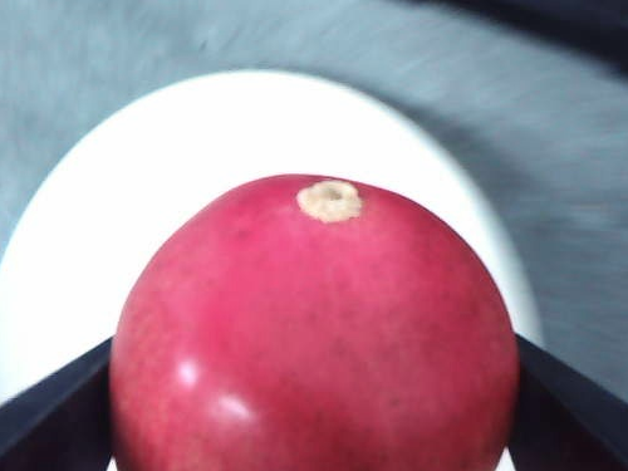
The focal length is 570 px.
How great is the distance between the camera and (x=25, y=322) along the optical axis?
0.229 m

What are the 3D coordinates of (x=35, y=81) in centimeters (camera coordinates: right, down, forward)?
(-13.2, -7.4, 26.8)

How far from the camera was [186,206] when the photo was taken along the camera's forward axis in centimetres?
23.1

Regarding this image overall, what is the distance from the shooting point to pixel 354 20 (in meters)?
0.225

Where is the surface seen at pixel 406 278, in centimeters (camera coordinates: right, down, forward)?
(1.4, 0.7, 8.9)

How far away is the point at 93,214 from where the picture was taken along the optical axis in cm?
23.2

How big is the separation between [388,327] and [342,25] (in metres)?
0.173

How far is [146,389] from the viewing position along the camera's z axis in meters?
0.085

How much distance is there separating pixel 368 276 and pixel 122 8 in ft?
0.742

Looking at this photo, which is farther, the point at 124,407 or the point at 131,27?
the point at 131,27

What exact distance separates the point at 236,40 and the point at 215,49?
10mm

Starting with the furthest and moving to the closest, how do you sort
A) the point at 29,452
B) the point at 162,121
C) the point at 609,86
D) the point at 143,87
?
the point at 143,87 > the point at 162,121 > the point at 609,86 > the point at 29,452

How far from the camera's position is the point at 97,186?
0.230 m

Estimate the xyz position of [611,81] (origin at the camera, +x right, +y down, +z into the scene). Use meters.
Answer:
(0.103, -0.054, 0.196)

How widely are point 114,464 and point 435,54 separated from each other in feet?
0.595

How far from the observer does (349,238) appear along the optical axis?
9.1 cm

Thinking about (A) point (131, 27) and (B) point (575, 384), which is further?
(A) point (131, 27)

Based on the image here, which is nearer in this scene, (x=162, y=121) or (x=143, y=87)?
(x=162, y=121)

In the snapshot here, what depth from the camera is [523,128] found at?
0.664ft

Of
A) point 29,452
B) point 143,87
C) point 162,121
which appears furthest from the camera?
point 143,87

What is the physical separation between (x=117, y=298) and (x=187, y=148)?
0.068 m

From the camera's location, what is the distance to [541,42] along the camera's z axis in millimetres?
204

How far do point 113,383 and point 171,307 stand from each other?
16 mm
